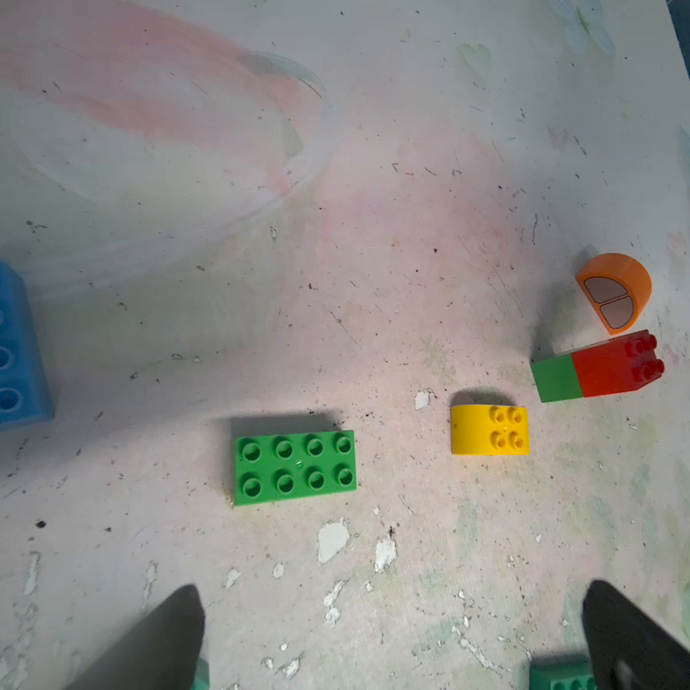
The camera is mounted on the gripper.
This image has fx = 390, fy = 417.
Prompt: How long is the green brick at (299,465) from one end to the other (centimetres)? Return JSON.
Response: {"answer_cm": 6.2}

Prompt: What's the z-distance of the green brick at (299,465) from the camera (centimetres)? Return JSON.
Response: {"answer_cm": 20.2}

